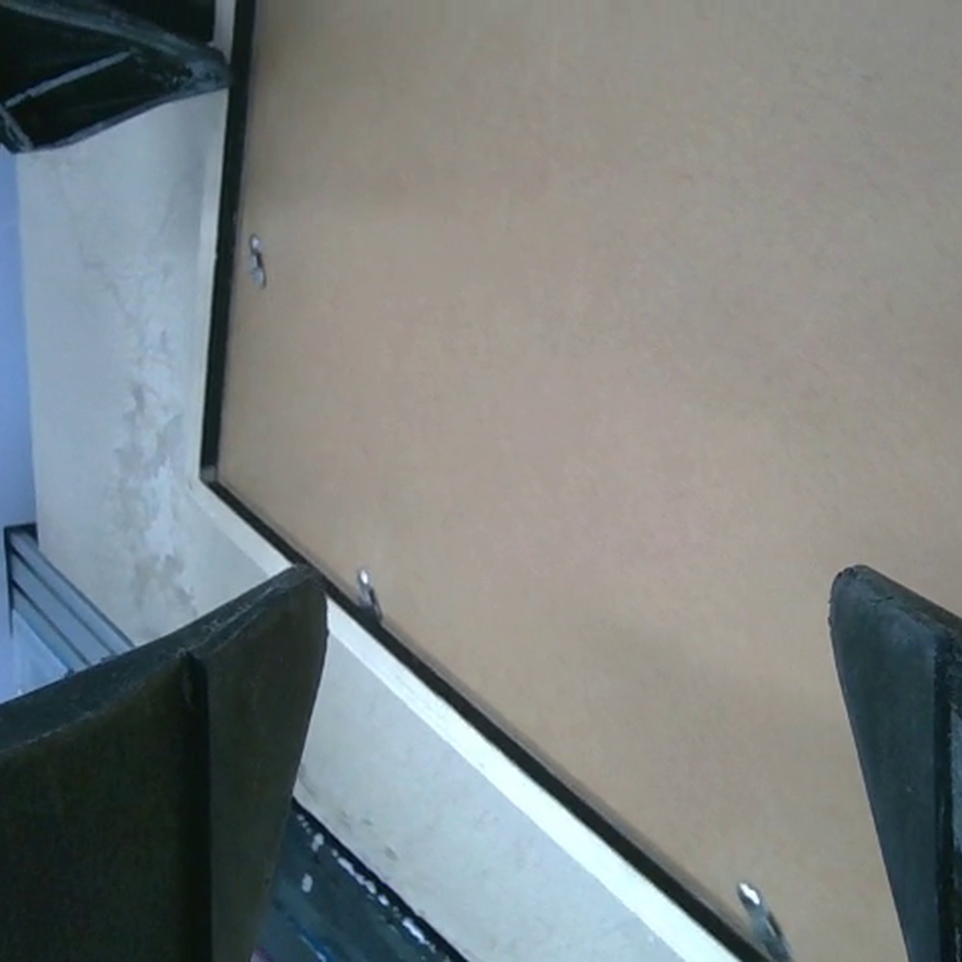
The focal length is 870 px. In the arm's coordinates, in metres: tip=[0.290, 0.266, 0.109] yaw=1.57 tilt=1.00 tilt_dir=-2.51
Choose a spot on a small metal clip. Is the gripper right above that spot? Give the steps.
Small metal clip: at (762, 922)
Spot straight below the gripper: (833, 515)
Gap right in the image ~ -0.018 m
Gap up in the image ~ -0.123 m
Image right, in the arm's axes = (cos(yaw), sin(yaw)) = (cos(1.57), sin(1.57)) = (0.001, 1.000)
Image up, in the arm's axes = (-sin(yaw), cos(yaw)) = (-1.000, 0.001)
Move = gap right * image right + gap up * image up = -0.018 * (0.001, 1.000) + (-0.123) * (-1.000, 0.001) = (0.123, -0.018) m
Goal = tip + move = (0.290, 0.266) + (0.123, -0.018) = (0.413, 0.248) m
Length of the move = sqrt(0.123**2 + (-0.018)**2) = 0.124 m
Lined up (within 0.02 m)? 0.124 >= 0.02, so no
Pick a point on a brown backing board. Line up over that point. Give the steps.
Brown backing board: at (780, 289)
Spot straight below the gripper: (833, 515)
Gap right in the image ~ -0.016 m
Gap up in the image ~ 0.056 m
Image right, in the arm's axes = (cos(yaw), sin(yaw)) = (cos(1.57), sin(1.57)) = (0.001, 1.000)
Image up, in the arm's axes = (-sin(yaw), cos(yaw)) = (-1.000, 0.001)
Move = gap right * image right + gap up * image up = -0.016 * (0.001, 1.000) + 0.056 * (-1.000, 0.001) = (-0.056, -0.016) m
Goal = tip + move = (0.290, 0.266) + (-0.056, -0.016) = (0.234, 0.250) m
Length of the move = sqrt((-0.056)**2 + (-0.016)**2) = 0.058 m
Lined up already (within 0.02 m)? 0.058 >= 0.02, so no
